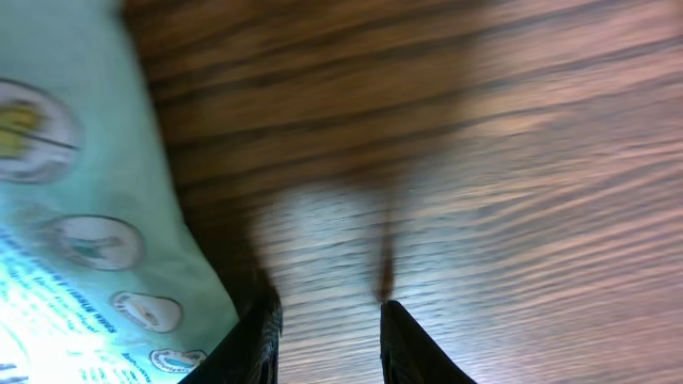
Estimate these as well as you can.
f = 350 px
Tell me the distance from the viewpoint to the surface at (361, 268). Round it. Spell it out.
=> Nine centimetres.
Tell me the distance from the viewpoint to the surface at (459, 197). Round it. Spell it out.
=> Eight centimetres.
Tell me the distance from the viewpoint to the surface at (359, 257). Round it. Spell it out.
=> Nine centimetres.
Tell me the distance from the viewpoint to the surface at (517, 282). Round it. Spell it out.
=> Ten centimetres.
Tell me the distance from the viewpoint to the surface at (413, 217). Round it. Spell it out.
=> Eight centimetres.
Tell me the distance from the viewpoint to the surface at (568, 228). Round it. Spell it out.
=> Nine centimetres.
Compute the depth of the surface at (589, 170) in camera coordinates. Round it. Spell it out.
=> Eight centimetres.
